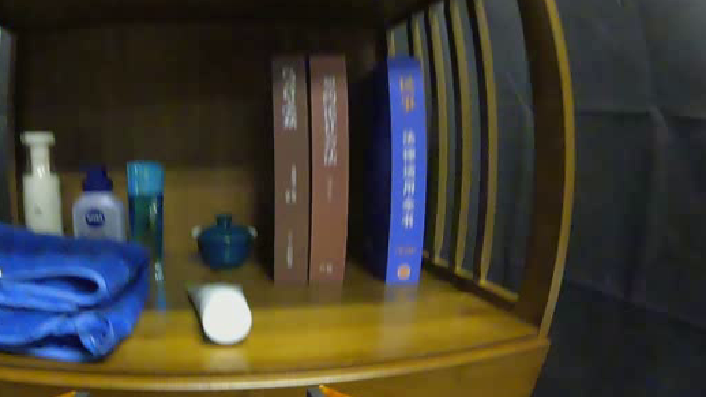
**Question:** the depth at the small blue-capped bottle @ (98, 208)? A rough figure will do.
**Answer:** Around 43 centimetres.

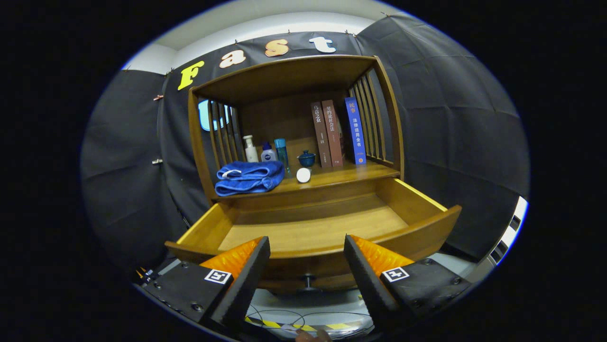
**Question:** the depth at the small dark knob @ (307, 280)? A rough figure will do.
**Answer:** Around 18 centimetres.

